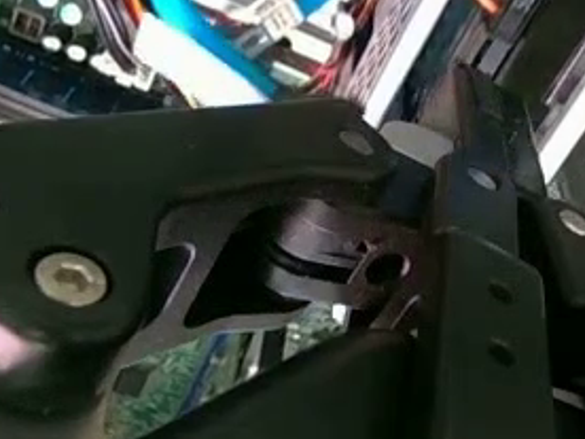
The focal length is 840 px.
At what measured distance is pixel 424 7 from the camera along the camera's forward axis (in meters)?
0.172

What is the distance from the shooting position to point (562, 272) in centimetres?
10.9

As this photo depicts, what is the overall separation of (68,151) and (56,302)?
0.84 inches

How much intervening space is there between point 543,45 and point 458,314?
100 millimetres

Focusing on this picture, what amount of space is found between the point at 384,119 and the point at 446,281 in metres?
0.101

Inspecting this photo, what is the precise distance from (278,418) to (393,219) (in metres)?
0.042

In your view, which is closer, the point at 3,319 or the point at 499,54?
the point at 3,319

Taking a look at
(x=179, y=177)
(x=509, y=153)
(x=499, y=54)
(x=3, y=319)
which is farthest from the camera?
(x=499, y=54)

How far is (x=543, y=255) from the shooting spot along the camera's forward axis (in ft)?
0.375

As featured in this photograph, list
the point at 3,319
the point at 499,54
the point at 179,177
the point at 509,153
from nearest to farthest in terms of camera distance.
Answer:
the point at 3,319, the point at 179,177, the point at 509,153, the point at 499,54

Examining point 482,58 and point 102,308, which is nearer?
point 102,308

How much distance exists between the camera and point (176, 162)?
9.3 cm

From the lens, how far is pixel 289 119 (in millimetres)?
109

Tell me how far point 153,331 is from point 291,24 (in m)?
0.192

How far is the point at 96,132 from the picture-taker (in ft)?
0.303

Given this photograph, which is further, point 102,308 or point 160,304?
point 160,304

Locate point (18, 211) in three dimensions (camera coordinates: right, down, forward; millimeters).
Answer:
(-24, -1, 78)

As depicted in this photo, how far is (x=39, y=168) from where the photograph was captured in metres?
0.084

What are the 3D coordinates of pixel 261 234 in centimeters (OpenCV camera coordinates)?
(-0.4, 0.2, 11.1)

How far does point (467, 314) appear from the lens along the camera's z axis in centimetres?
8.5

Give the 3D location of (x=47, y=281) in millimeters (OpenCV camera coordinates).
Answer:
(-20, 5, 73)

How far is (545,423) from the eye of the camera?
0.075m
